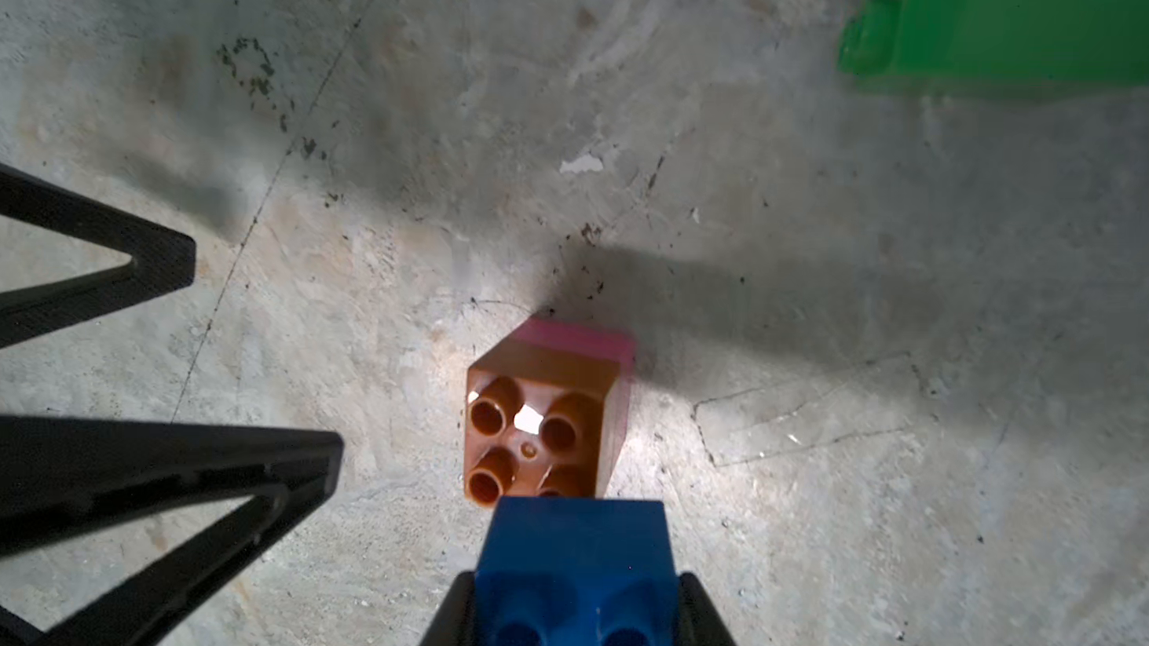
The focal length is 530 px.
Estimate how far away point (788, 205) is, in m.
0.13
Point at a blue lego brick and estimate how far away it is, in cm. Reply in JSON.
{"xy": [575, 585], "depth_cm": 8.0}
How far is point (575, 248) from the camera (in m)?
0.14
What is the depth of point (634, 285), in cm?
14.3
